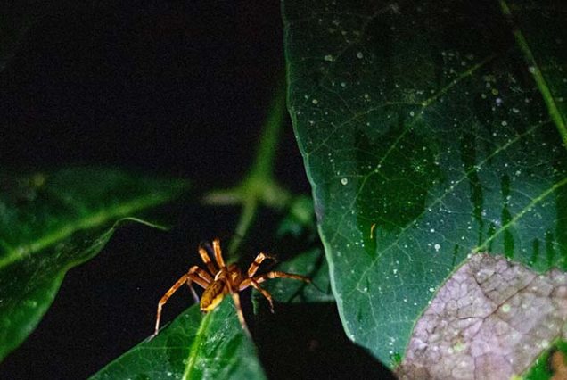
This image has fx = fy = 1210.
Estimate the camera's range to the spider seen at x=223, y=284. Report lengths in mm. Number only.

229

